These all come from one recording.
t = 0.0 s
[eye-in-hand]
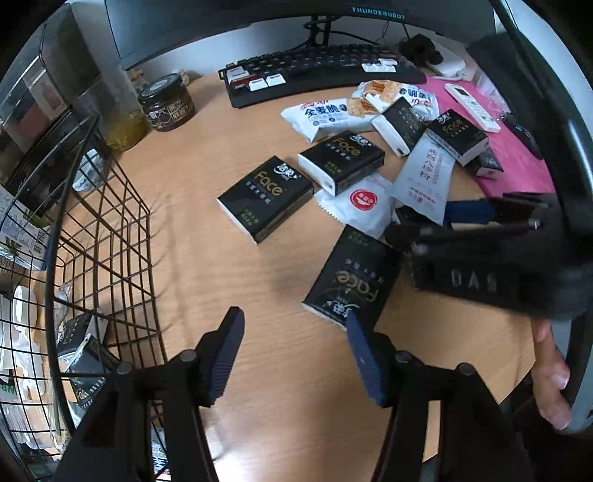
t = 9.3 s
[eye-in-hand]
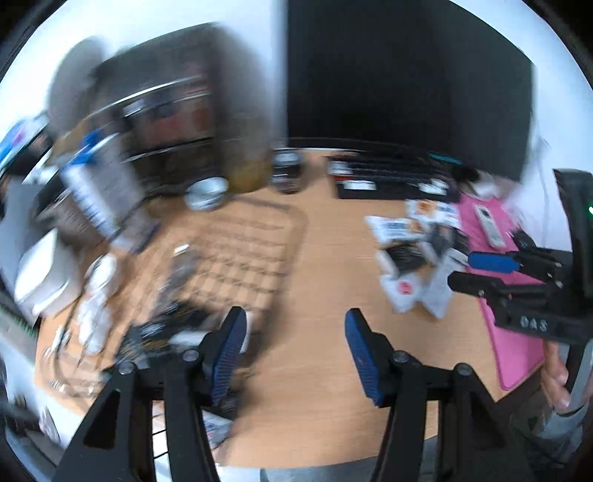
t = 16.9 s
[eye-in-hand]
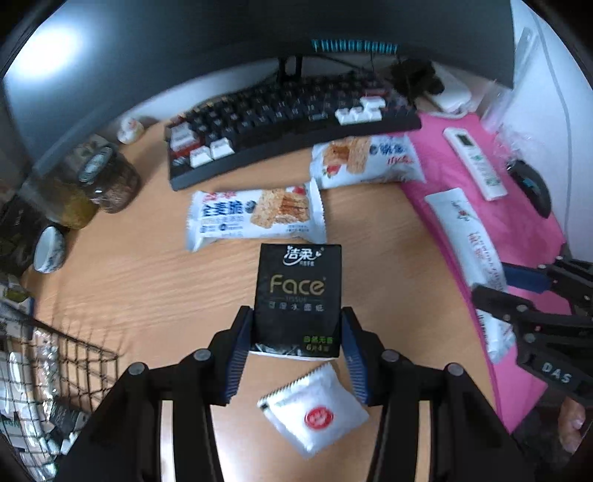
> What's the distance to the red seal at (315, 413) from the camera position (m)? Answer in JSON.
{"answer_m": 0.135}
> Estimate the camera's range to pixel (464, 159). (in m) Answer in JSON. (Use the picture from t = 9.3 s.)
{"answer_m": 0.289}
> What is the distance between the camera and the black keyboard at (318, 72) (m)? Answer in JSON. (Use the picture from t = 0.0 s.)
{"answer_m": 0.227}
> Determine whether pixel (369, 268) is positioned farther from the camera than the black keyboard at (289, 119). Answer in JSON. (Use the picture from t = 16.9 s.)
{"answer": false}
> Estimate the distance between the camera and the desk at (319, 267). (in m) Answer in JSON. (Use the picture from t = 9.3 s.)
{"answer_m": 0.320}
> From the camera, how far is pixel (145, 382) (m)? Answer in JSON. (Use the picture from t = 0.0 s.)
{"answer_m": 0.061}
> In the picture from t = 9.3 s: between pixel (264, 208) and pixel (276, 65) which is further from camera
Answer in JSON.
{"answer": "pixel (264, 208)"}
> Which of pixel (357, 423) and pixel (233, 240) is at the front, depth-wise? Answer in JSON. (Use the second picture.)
{"answer": "pixel (357, 423)"}
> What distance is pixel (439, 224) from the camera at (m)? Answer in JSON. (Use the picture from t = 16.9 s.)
{"answer_m": 0.147}
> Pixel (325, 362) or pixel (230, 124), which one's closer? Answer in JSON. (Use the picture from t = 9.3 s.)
{"answer": "pixel (325, 362)"}
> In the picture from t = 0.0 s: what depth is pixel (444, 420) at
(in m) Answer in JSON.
{"answer_m": 0.049}
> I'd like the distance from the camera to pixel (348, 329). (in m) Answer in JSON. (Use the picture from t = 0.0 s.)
{"answer_m": 0.111}
